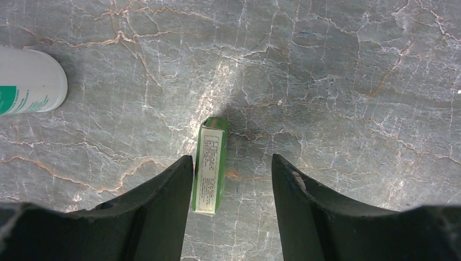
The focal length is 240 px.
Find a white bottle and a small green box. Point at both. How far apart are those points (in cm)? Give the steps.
White bottle: at (32, 75), depth ≈ 15.2 cm
Small green box: at (210, 160), depth ≈ 14.4 cm
Offset across the image ≈ 12.9 cm
Depth offset = 15.2 − 14.4 = 0.8 cm
Straight-line distance = √(offset across the image² + depth offset²) = √(12.9² + 0.8²) = 12.9 cm
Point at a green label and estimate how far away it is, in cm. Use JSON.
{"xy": [7, 89], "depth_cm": 13.7}
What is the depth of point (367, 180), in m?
0.170
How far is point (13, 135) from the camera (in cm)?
19.5
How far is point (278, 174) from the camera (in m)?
0.123
